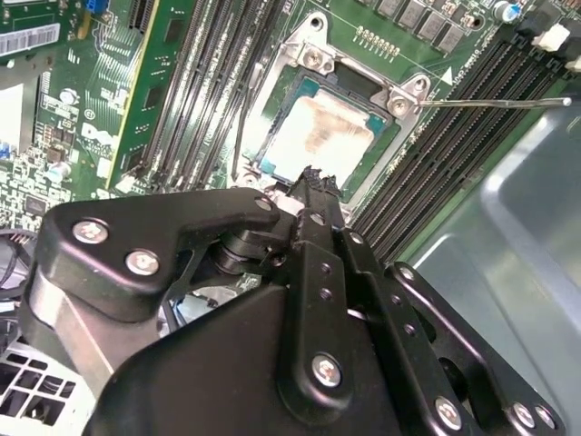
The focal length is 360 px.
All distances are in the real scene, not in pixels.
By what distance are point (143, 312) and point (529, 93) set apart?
0.189 m

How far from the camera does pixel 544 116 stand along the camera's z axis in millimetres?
176

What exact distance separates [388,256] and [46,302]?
0.190 meters

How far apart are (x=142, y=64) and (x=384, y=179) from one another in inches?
5.10

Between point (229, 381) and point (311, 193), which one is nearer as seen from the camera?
point (229, 381)

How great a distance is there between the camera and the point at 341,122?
0.174 metres

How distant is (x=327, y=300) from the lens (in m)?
0.080

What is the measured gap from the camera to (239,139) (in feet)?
0.607

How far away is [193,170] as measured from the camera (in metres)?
0.195

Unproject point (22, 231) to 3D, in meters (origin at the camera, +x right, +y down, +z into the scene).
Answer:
(-0.166, 0.009, 0.222)

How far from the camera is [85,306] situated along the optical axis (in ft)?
0.215

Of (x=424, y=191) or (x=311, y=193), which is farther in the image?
(x=424, y=191)

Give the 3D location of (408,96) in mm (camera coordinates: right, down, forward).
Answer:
(56, -56, 168)

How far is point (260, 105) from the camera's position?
175 millimetres

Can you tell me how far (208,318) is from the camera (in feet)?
0.228

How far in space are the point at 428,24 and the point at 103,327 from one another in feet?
0.531

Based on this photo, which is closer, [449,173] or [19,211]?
[449,173]
